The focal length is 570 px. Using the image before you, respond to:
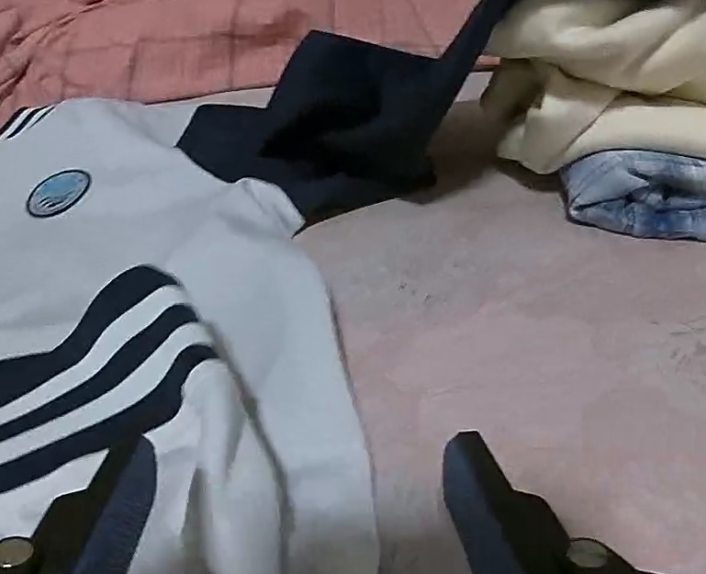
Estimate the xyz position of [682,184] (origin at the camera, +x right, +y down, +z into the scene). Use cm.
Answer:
(18.6, -5.7, 27.5)

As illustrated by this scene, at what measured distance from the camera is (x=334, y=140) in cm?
37.0

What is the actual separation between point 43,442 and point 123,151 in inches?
12.20

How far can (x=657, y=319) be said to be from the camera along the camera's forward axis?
23.6 centimetres

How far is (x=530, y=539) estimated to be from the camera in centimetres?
8.1

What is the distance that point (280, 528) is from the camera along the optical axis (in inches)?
5.66

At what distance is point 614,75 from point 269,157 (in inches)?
9.12

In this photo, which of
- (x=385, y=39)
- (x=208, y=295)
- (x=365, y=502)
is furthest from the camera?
(x=385, y=39)

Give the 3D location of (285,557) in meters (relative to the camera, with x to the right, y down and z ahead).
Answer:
(-0.017, 0.074, 0.142)

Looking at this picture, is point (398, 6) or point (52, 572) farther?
point (398, 6)

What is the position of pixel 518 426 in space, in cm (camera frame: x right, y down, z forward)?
(6.0, 5.0, 19.5)

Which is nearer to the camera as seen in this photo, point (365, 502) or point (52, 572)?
point (52, 572)

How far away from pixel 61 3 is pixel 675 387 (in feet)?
2.677

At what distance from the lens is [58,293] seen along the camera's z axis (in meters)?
0.285

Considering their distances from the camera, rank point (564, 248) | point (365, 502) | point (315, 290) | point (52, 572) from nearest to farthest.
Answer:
point (52, 572) → point (365, 502) → point (315, 290) → point (564, 248)

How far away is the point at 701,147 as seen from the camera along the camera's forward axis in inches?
10.51

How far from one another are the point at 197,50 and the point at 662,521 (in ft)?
1.909

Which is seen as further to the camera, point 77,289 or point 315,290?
point 77,289

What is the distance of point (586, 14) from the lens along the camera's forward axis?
0.254m

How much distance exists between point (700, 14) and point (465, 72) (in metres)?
0.141

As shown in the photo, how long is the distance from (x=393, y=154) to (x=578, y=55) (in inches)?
4.99

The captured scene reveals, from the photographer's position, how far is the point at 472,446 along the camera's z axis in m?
0.109

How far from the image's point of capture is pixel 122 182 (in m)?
0.398
